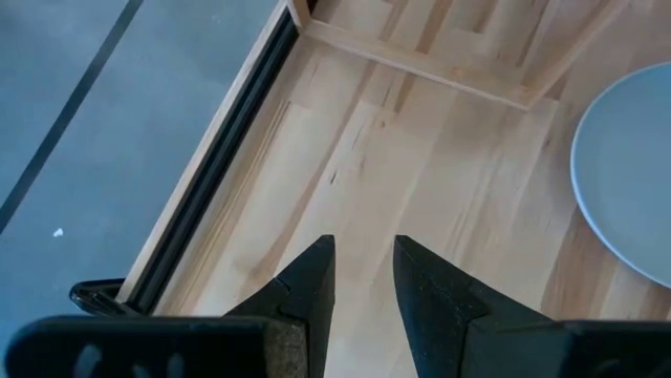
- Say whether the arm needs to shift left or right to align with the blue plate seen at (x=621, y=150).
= right
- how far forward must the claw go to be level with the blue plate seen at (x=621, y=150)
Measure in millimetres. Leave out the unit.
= 197
